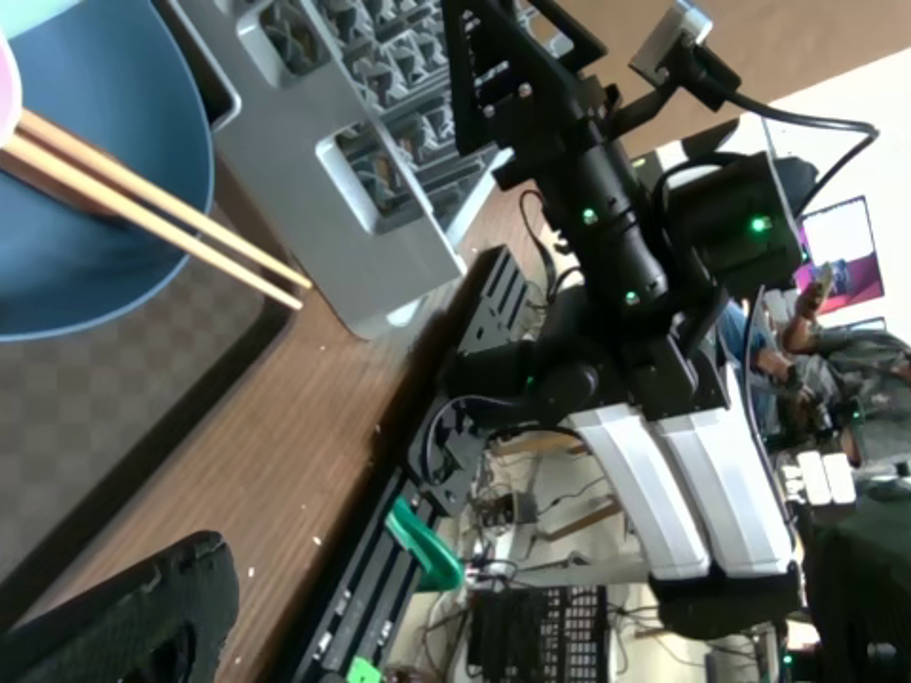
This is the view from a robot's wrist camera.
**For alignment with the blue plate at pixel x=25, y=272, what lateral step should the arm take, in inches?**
7.9 inches to the left

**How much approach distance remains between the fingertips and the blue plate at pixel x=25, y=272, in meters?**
approximately 0.166 meters

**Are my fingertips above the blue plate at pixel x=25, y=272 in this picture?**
no

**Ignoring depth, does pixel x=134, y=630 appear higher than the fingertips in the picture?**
no

